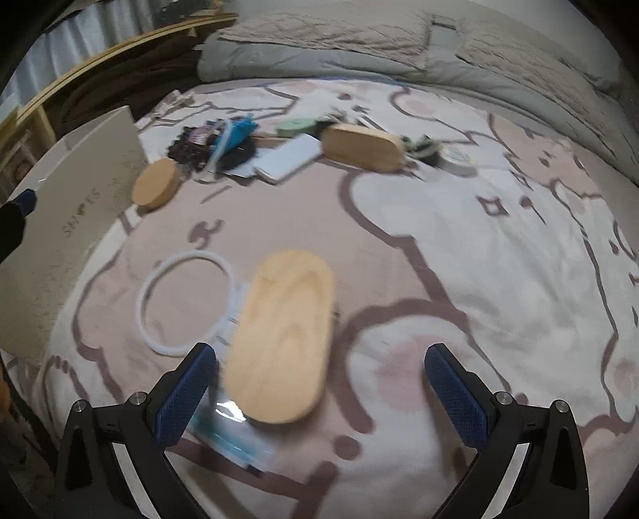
camera range to the spot at (364,215):
18.6 centimetres
camera-to-spot at (258,195) distance:
21.2 centimetres
nearer the camera, the spot at (520,217) or the spot at (495,270):
The spot at (495,270)
nearer to lens (the spot at (183,172) / the spot at (343,227)):
The spot at (343,227)
